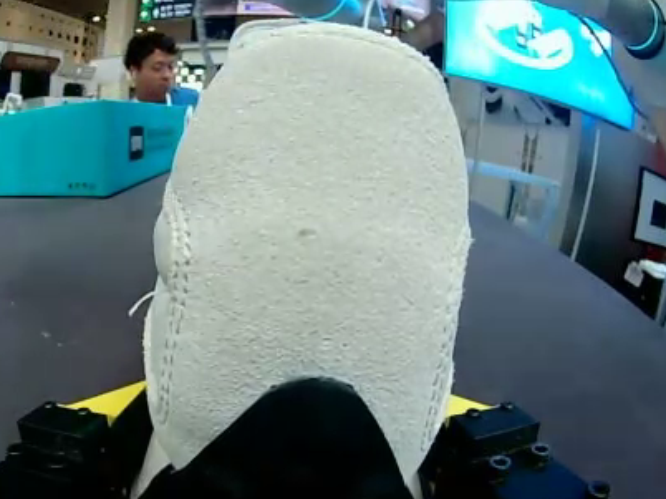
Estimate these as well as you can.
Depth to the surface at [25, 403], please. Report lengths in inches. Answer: 3.6 in
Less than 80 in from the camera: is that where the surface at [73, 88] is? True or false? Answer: false
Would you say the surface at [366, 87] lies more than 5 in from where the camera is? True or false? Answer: false
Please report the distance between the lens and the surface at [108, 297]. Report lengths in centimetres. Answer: 18.4 cm
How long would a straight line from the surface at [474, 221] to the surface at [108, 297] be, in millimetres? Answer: 501 mm
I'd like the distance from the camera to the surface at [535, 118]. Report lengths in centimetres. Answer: 312.9 cm
